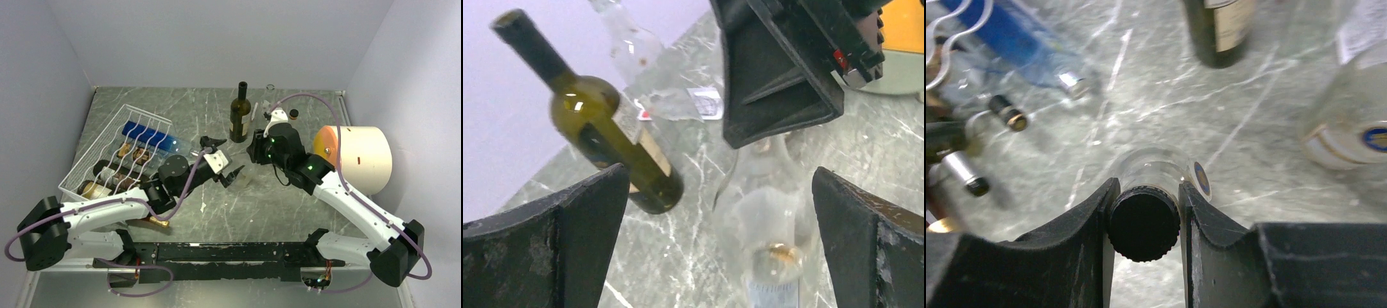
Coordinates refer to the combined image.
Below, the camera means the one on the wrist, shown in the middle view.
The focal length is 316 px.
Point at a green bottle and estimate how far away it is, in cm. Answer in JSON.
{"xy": [606, 133], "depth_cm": 32.7}
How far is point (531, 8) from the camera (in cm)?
51.0
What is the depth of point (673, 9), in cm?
72.5
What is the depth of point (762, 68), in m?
0.154
